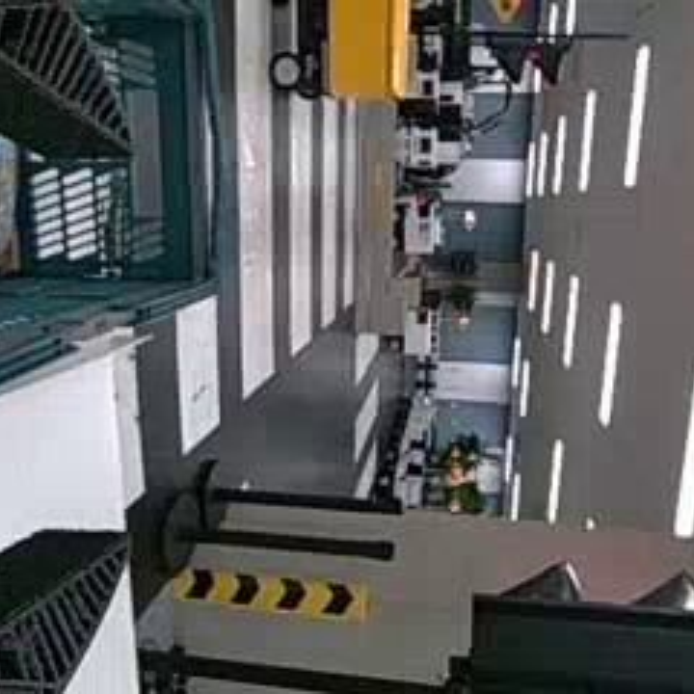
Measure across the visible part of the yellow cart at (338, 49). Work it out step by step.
Actual size ≈ 60.1 cm
Edges: (296, 49), (406, 49)
Size in the image = 406 - 296 = 110 px
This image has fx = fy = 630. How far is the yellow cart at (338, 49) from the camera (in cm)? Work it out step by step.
Distance = focal length · actual size / size in the image = 630 · 60.1 / 110 = 344.2 cm
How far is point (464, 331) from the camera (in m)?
12.122
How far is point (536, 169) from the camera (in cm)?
1127.0
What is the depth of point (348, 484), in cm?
686.0
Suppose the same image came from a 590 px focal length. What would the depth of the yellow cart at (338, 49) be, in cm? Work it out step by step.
Distance = focal length · actual size / size in the image = 590 · 60.1 / 110 = 322.4 cm
